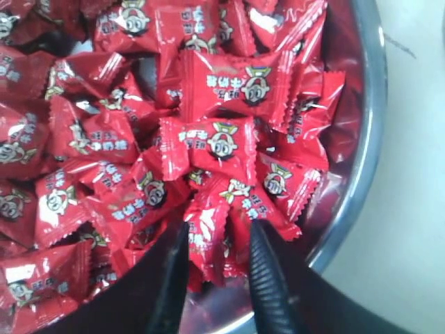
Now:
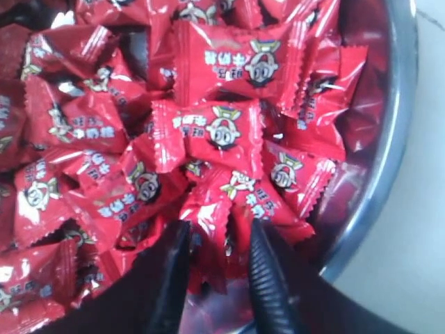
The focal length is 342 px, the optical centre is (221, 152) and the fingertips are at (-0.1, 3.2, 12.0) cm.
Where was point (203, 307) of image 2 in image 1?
[203, 306]
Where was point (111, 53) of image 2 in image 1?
[124, 76]
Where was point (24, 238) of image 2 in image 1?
[44, 240]
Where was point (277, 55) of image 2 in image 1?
[268, 79]
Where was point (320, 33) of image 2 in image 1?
[305, 60]
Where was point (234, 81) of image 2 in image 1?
[232, 101]
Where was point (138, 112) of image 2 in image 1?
[148, 127]
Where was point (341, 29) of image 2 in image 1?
[323, 57]
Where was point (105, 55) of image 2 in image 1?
[119, 78]
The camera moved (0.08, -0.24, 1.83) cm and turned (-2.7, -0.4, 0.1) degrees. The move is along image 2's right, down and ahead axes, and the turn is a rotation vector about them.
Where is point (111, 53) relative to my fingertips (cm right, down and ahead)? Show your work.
In image 1: (124, 76)
Lens distortion: small
Corrected for the turn = (124, 76) rotated by (2.7, 0.4, -0.1) degrees = (125, 59)
Parallax in x = 125 - 111 = 14 px
Pixels from centre = 125 - 221 = -96 px
Depth = (focal length × move right - pixels from centre × move ahead) / parallax = (342 × 0.08 - (-96) × 1.83) / 14 = (27.36 - (-175.68)) / 14 = 203.04 / 14 = 14.5 cm
Right of the camera = (x - centre x) × depth / focal length = (111 - 221) × 14.5 / 342 = -4.7 cm
Down from the camera = (y - centre y) × depth / focal length = (53 - 152) × 14.5 / 342 = -4.2 cm
From the fingertips = (right, down, depth) - fingertips = (-4.7, -4.2, 14.5) - (-0.1, 3.2, 12.0) = (-4.6, -7.4, 2.5) cm
Between the fingers? no
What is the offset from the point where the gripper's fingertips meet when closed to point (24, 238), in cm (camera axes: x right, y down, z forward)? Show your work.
In image 1: (44, 240)
Lens distortion: small
Corrected for the turn = (44, 240) rotated by (2.7, 0.4, -0.1) degrees = (49, 223)
Parallax in x = 49 - 24 = 25 px
Pixels from centre = 49 - 221 = -172 px
Depth = (focal length × move right - pixels from centre × move ahead) / parallax = (342 × 0.08 - (-172) × 1.83) / 25 = (27.36 - (-314.76)) / 25 = 342.12 / 25 = 13.7 cm
Right of the camera = (x - centre x) × depth / focal length = (24 - 221) × 13.7 / 342 = -7.9 cm
Down from the camera = (y - centre y) × depth / focal length = (238 - 152) × 13.7 / 342 = 3.4 cm
From the fingertips = (right, down, depth) - fingertips = (-7.9, 3.4, 13.7) - (-0.1, 3.2, 12.0) = (-7.8, 0.2, 1.7) cm
Between the fingers? no
